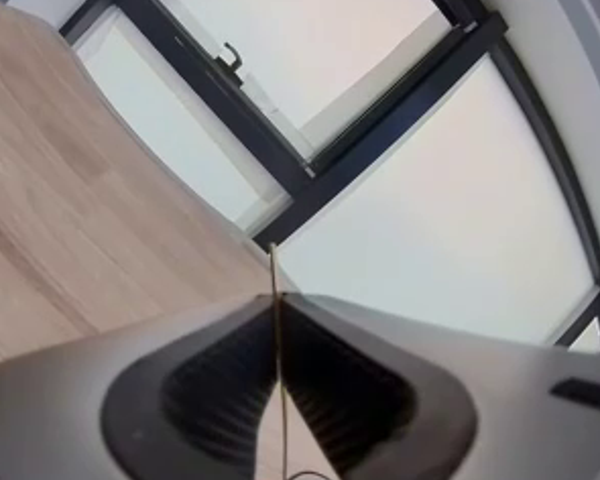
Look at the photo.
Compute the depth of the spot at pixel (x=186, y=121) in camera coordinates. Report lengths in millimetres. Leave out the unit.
827

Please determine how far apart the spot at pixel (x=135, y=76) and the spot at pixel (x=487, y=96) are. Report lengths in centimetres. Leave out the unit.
121.9

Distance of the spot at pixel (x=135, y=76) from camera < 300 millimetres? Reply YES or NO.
NO

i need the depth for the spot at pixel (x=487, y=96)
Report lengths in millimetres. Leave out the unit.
955

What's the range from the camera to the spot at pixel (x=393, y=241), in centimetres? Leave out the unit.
112.0

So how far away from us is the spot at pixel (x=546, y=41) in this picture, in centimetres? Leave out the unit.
69.8

